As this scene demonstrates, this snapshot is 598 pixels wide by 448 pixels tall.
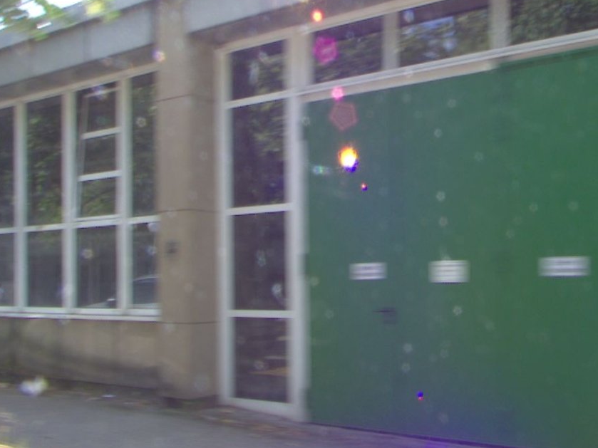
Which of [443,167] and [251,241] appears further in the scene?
[251,241]

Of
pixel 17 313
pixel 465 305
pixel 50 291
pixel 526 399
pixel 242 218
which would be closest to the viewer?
pixel 526 399

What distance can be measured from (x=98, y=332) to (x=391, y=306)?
446cm

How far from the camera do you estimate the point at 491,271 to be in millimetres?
6321

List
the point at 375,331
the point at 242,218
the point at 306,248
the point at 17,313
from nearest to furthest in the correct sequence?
the point at 375,331 < the point at 306,248 < the point at 242,218 < the point at 17,313

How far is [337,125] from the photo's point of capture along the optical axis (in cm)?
752

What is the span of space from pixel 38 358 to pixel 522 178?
7435 mm

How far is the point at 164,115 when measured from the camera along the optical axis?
847cm

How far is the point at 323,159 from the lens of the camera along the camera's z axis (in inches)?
299

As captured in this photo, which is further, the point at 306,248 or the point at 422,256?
the point at 306,248

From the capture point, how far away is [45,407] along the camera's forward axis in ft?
28.5

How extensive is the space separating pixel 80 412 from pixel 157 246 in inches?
100.0

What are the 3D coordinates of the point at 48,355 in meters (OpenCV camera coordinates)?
(-3.49, 1.80, 10.26)

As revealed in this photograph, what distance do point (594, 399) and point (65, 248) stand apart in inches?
331

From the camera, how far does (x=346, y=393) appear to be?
7.25m

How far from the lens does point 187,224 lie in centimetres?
811

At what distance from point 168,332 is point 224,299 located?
0.72 metres

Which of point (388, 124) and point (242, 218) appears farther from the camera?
point (242, 218)

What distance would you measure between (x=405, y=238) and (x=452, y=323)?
3.13 feet

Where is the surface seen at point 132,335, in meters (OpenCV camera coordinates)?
(-2.10, 1.39, 9.17)

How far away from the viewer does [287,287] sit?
8.94 meters

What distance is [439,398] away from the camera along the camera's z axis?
6561mm

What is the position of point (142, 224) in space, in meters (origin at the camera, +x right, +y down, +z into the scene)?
(-1.99, 0.02, 9.40)
